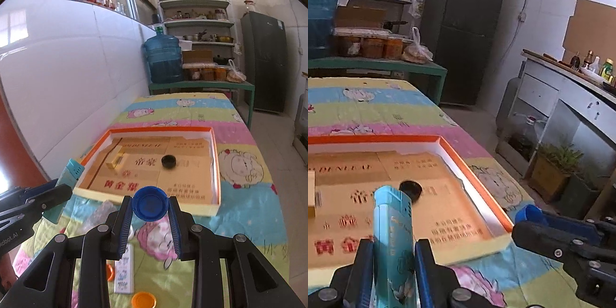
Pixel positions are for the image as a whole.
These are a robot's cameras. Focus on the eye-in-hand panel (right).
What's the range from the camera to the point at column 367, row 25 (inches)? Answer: 40.5in
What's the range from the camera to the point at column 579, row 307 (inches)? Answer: 9.9in
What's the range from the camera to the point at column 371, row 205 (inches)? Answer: 11.0in
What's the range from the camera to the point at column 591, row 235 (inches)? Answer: 6.4in
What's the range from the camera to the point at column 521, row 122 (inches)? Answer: 67.4in
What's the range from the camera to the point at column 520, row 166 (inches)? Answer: 64.5in
